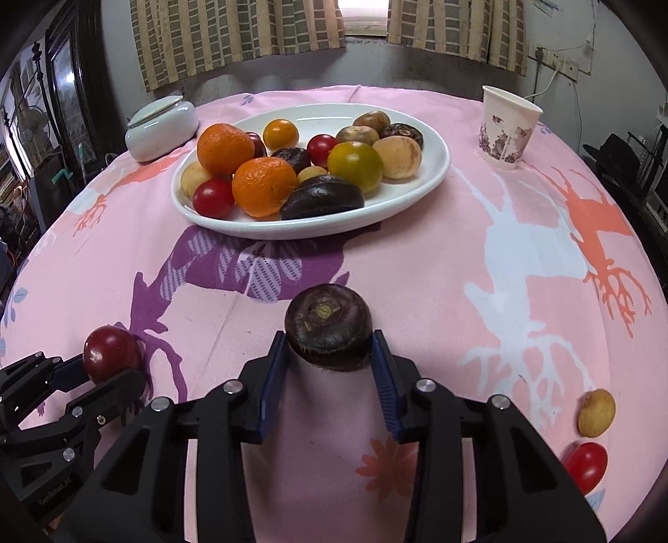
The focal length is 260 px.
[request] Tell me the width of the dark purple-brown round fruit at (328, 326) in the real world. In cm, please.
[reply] Roughly 4.0 cm.
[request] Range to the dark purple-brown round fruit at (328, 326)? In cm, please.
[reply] Approximately 11.0 cm.
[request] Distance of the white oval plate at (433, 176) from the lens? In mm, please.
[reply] Close to 162 mm.
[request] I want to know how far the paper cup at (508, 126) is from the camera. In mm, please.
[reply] It's 181 mm away.
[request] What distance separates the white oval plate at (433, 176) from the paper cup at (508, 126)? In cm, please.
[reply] Somewhere around 13.5 cm.
